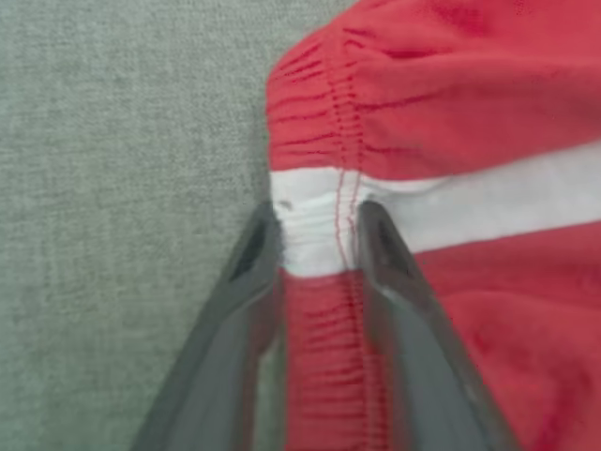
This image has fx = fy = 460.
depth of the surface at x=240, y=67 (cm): 11
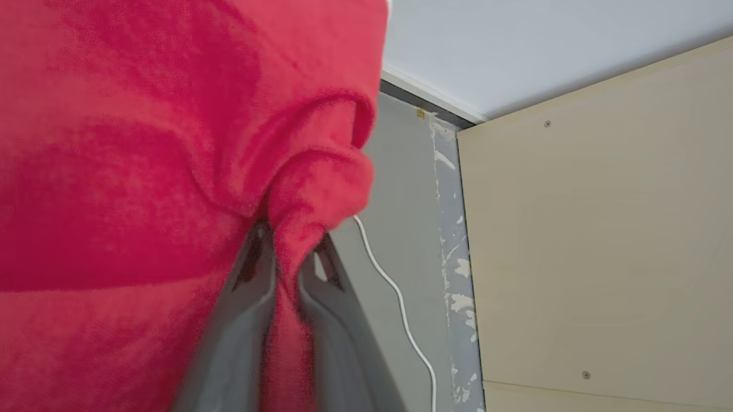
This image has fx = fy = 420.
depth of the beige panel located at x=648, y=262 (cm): 66
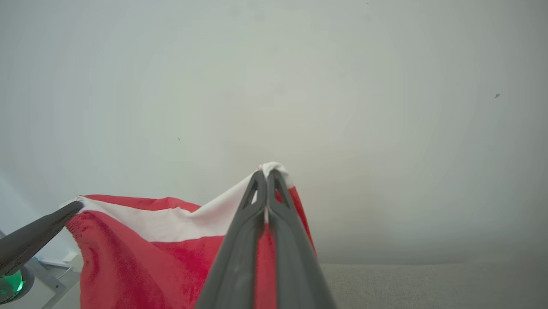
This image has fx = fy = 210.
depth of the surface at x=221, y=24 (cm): 34
